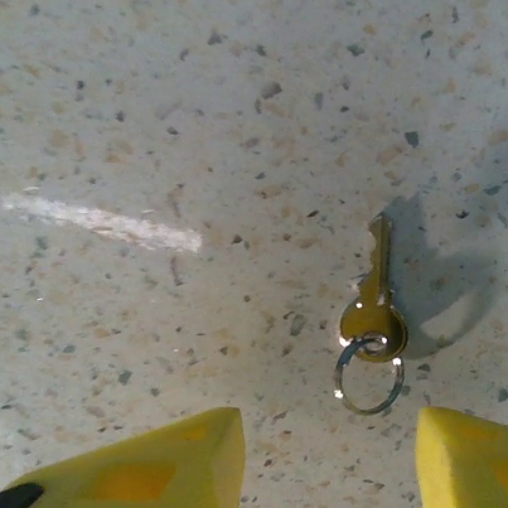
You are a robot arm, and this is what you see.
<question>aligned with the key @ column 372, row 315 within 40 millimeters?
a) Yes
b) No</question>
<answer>a</answer>
